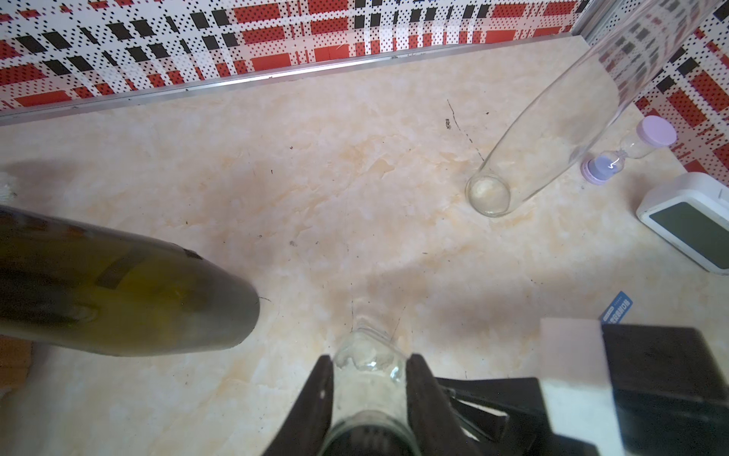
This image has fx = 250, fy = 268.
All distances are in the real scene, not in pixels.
The segment joining the spot at (x=239, y=100) and the spot at (x=615, y=127) has a length of twenty-six inches.
In camera coordinates, the spot at (x=479, y=290) has a depth of thirteen inches.
Of the spot at (x=615, y=127) and the spot at (x=494, y=265), the camera is closer to the spot at (x=494, y=265).
The range from the camera to the spot at (x=239, y=100) is seventeen inches.
